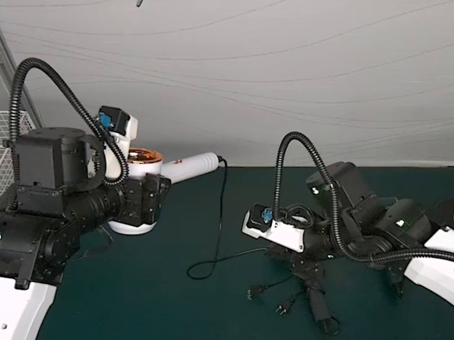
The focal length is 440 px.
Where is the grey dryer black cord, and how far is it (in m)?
(283, 310), 0.955 m
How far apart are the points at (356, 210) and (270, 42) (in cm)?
59.3
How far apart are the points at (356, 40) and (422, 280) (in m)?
0.66
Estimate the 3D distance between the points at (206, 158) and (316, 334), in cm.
44.0
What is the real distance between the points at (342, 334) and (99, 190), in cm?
60.2
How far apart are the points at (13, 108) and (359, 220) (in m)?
0.41
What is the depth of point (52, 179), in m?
0.45
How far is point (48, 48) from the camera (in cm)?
99.0
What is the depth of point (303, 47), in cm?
100.9
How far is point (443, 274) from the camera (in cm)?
48.6
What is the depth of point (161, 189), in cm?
58.7
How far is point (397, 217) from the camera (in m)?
0.53
